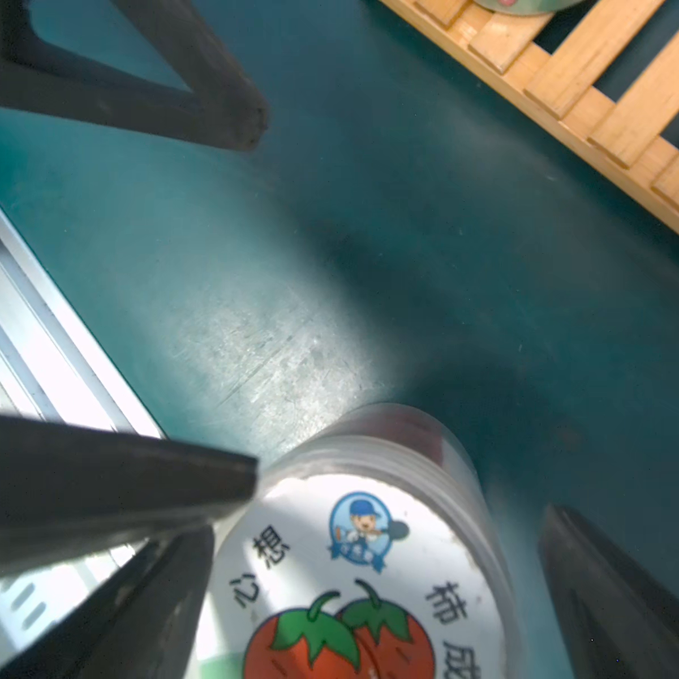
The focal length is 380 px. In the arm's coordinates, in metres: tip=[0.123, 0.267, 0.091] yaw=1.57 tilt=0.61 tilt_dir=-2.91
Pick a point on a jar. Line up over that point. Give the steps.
Jar: at (359, 587)
Going straight down, the gripper lands at: (375, 535)
Gap right in the picture: about -0.002 m
Gap up in the picture: about -0.007 m
Picture right, in the arm's axes = (cos(yaw), sin(yaw)) = (cos(1.57), sin(1.57)) = (0.001, 1.000)
Picture up, in the arm's axes = (-sin(yaw), cos(yaw)) = (-1.000, 0.001)
Move = gap right * picture right + gap up * picture up = -0.002 * (0.001, 1.000) + (-0.007) * (-1.000, 0.001) = (0.007, -0.002) m
Goal = tip + move = (0.123, 0.267) + (0.007, -0.002) = (0.130, 0.265) m
Distance to move = sqrt(0.007^2 + (-0.002)^2) = 0.007 m
Lined up already (within 0.02 m)? 0.007 < 0.02, so yes
